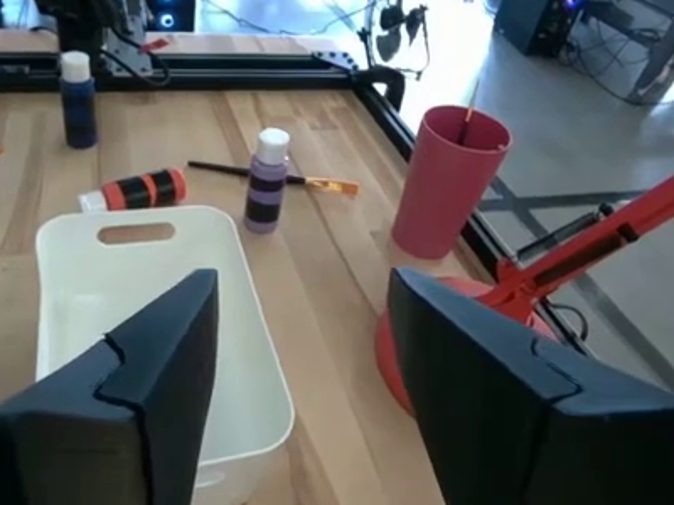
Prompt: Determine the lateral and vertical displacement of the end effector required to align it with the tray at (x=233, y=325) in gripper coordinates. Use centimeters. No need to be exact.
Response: Go 3 centimeters left and 17 centimeters down.

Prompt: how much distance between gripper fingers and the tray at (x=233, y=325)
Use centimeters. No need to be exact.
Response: About 29 centimeters straight-line.

